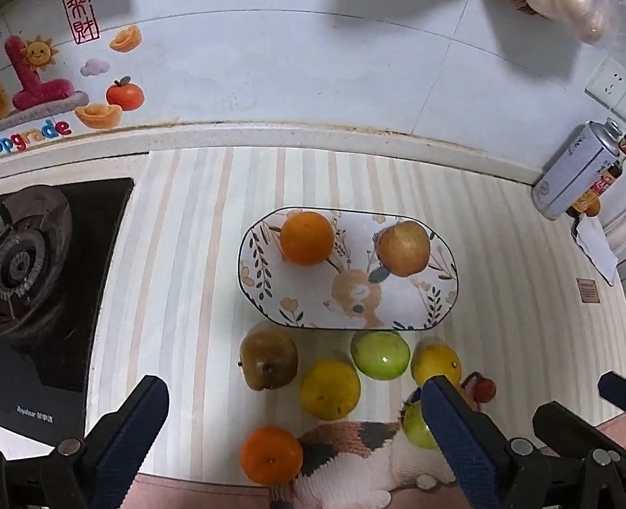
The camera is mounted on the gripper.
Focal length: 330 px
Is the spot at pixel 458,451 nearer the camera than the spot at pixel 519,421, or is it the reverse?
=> the spot at pixel 458,451
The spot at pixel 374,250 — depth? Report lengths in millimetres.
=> approx. 426 mm
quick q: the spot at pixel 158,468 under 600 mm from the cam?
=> yes
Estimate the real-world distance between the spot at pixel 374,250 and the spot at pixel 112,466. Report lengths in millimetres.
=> approx. 395 mm
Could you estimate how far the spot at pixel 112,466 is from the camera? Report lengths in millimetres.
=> approx. 59 mm
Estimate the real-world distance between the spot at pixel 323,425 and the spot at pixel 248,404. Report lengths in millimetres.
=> approx. 87 mm
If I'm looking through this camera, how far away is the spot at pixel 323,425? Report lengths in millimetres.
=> approx. 323 mm
